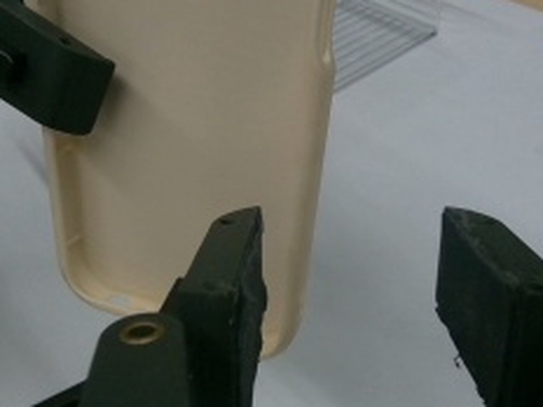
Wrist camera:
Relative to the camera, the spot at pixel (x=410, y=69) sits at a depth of 34.5 centimeters.
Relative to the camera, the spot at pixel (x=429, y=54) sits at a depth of 35.5 centimeters.
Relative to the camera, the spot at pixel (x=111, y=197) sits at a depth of 15.4 centimeters.
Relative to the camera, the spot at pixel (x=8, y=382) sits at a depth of 22.2 centimeters.
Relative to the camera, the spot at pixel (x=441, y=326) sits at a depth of 20.9 centimeters.
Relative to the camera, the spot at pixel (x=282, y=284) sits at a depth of 14.0 centimeters.
